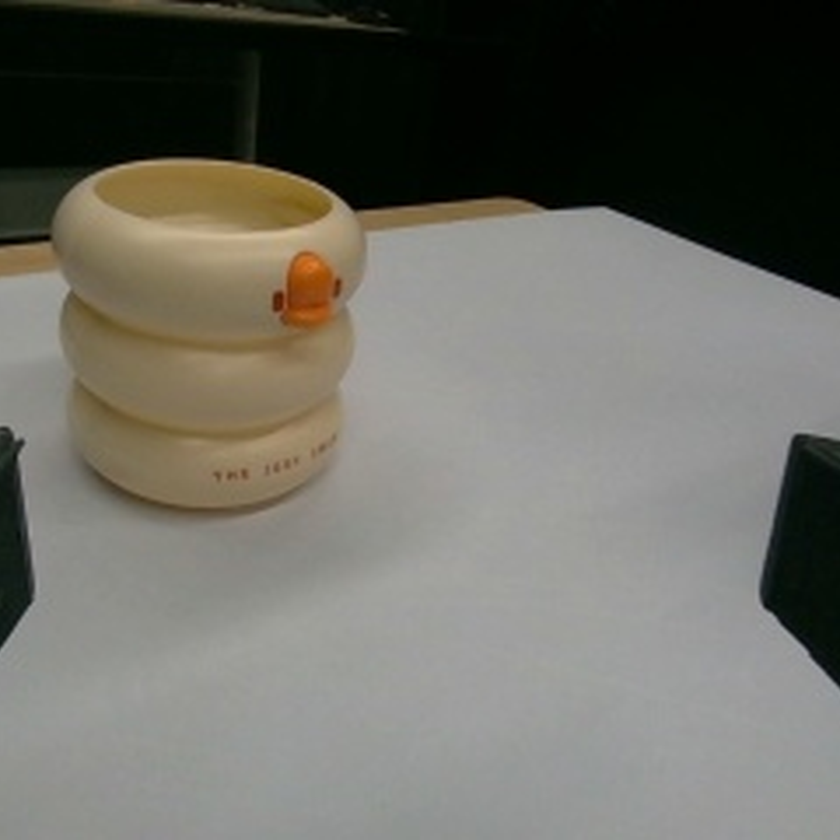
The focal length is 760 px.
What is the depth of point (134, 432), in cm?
24.7
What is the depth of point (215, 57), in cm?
169.4
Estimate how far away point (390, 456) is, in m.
0.304
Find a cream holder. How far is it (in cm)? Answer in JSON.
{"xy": [204, 246], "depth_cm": 21.6}
